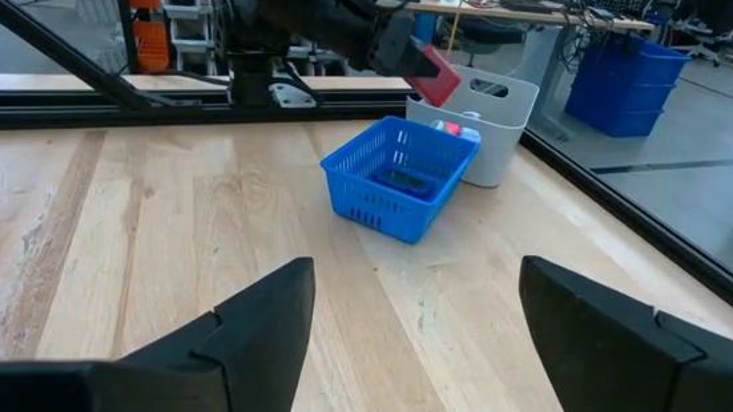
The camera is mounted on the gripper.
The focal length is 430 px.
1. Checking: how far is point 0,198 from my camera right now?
Close to 15.0 inches.
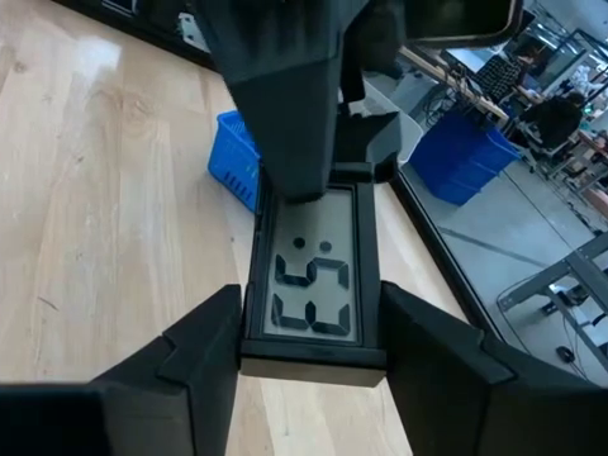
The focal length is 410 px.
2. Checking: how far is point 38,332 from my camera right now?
Close to 8.0 inches.
